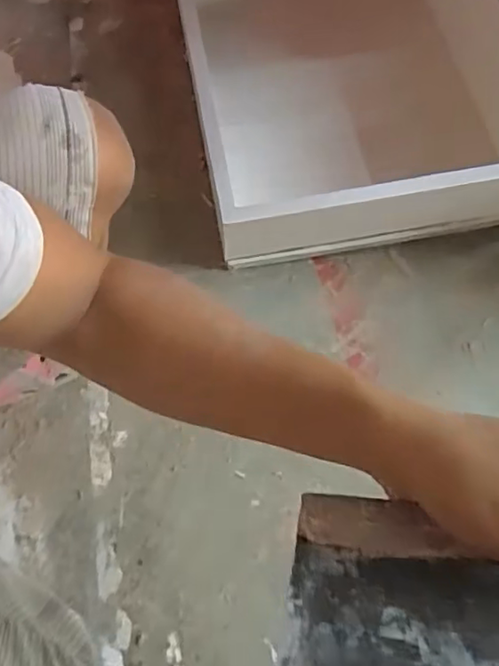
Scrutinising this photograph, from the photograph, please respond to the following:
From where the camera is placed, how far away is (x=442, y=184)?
601 mm

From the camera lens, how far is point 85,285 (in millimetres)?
333

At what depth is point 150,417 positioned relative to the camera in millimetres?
685

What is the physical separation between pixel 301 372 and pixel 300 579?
9.0 cm

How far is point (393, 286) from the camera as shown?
759 millimetres

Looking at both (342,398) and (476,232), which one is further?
(476,232)

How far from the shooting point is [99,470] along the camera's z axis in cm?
67.4

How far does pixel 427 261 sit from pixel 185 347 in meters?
0.53

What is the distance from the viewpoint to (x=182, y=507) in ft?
2.22

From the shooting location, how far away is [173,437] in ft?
2.24

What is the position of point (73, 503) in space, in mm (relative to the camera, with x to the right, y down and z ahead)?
(-194, 166, 666)

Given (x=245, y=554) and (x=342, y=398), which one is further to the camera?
(x=245, y=554)

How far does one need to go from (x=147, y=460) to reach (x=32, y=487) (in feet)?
0.41

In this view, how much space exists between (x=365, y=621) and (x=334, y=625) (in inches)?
0.51

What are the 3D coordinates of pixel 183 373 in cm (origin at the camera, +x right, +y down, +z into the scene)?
(-4.0, 1.6, 33.9)

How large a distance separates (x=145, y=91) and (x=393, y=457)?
26.52 inches

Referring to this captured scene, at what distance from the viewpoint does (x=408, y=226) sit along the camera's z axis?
70.7 cm

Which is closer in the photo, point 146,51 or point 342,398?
point 342,398

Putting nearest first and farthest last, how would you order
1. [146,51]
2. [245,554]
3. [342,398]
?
[342,398] → [245,554] → [146,51]

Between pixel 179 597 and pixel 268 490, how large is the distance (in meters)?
0.13

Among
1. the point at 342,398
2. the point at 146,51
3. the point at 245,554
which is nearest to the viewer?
the point at 342,398

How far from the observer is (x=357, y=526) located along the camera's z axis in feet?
1.02

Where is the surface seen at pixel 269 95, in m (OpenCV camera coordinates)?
(0.029, -0.356, 0.757)
